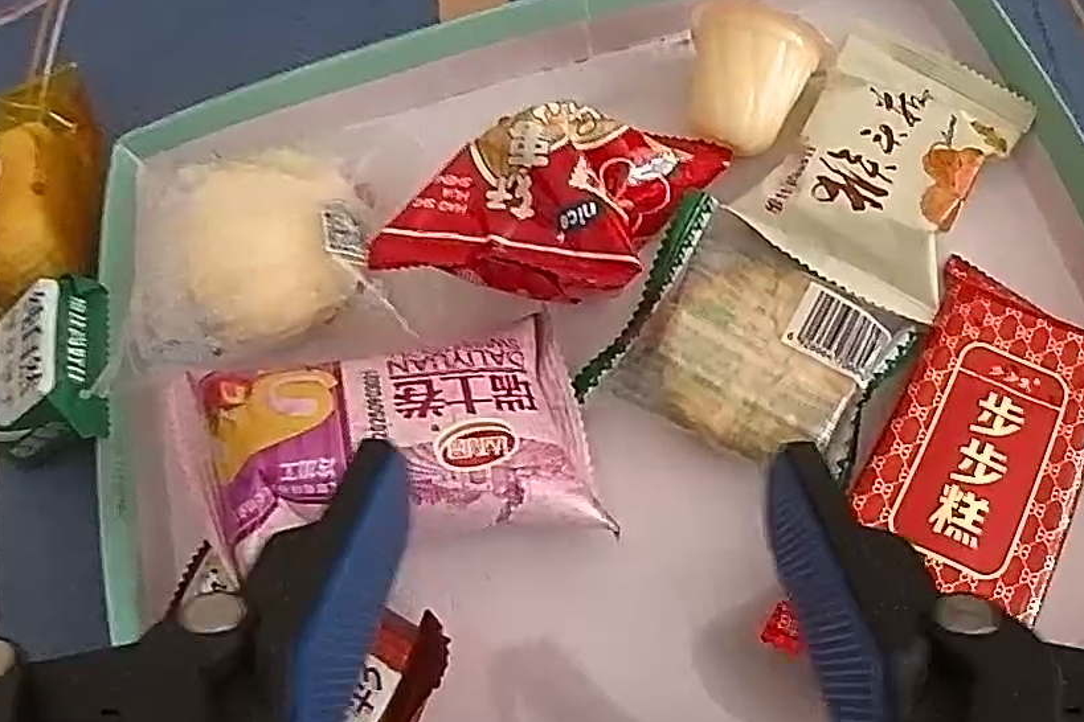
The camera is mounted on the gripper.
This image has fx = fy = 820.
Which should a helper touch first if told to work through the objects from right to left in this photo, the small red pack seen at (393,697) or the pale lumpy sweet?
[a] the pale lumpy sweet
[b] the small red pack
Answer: a
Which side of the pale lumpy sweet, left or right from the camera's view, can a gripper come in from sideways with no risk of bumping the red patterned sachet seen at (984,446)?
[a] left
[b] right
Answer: a
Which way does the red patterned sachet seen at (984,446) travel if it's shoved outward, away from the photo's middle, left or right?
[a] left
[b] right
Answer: b
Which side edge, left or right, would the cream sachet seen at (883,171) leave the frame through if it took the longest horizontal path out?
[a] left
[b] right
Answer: a
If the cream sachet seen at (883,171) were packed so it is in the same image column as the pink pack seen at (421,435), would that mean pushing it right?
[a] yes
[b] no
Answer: b
